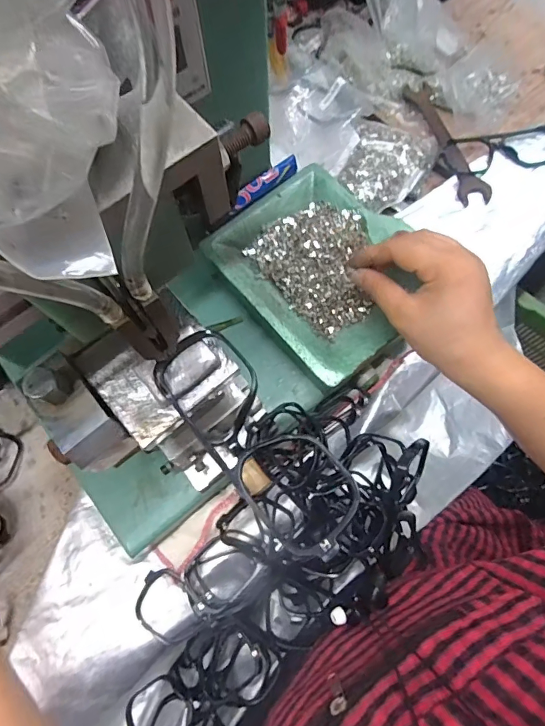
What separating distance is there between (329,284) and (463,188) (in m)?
0.29

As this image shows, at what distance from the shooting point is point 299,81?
571mm

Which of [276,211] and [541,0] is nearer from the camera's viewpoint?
[276,211]

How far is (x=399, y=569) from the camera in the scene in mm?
411

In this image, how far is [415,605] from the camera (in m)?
0.31

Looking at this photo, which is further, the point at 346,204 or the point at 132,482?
the point at 346,204

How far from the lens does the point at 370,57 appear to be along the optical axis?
1.963 feet

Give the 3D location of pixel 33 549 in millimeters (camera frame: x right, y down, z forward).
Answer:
(-234, 183, 423)

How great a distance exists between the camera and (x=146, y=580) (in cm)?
39.4

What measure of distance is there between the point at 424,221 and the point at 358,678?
1.513 ft

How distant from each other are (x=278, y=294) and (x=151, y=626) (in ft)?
1.07

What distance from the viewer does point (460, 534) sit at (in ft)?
1.56

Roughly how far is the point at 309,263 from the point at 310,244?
21 mm

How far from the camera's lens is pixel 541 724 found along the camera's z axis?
19.5 cm

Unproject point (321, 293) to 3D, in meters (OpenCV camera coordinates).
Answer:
(0.047, -0.068, 0.418)

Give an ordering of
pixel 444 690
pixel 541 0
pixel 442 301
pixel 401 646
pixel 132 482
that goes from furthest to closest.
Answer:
pixel 541 0
pixel 132 482
pixel 442 301
pixel 401 646
pixel 444 690

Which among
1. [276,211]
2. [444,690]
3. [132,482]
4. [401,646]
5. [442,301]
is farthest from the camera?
[276,211]

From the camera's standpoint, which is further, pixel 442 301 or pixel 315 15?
pixel 315 15

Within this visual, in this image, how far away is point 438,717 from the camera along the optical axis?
0.709 ft

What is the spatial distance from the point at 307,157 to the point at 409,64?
0.765ft

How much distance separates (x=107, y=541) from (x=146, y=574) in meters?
0.05

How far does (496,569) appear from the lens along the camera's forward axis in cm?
29.4

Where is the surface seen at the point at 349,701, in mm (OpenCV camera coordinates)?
(45, 196, 250)
